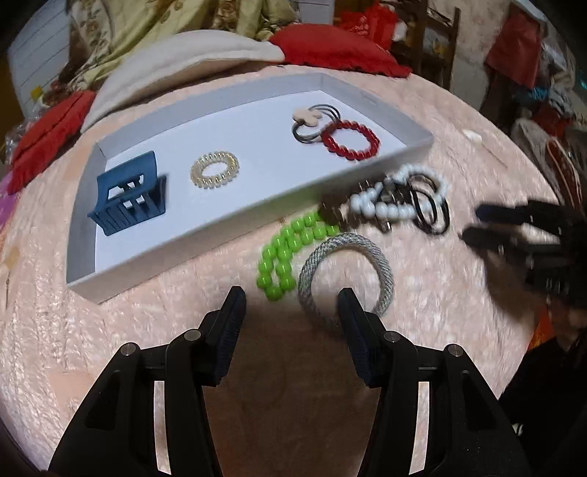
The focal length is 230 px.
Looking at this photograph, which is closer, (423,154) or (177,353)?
(177,353)

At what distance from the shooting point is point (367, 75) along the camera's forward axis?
0.380 meters

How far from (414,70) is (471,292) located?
1.169 m

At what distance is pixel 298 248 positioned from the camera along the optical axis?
0.454 ft

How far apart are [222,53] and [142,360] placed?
0.462 meters

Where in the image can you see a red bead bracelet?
[350, 140]

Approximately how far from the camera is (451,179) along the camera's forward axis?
18.8 cm

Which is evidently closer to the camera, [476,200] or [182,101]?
[476,200]

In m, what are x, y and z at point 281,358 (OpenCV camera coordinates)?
(-0.005, 0.062, 0.106)

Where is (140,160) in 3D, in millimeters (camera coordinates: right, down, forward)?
(-123, -66, 147)

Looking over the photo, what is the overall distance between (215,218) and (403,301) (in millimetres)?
120

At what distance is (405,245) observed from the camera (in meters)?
0.145

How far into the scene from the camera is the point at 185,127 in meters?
0.228

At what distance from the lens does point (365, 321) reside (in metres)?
0.088

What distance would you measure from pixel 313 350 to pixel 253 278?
0.054 m

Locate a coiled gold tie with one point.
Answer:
(215, 171)

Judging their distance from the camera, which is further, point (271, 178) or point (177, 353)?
point (271, 178)

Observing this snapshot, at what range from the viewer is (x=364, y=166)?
5.83 inches

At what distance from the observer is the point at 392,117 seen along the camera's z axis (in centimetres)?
21.7
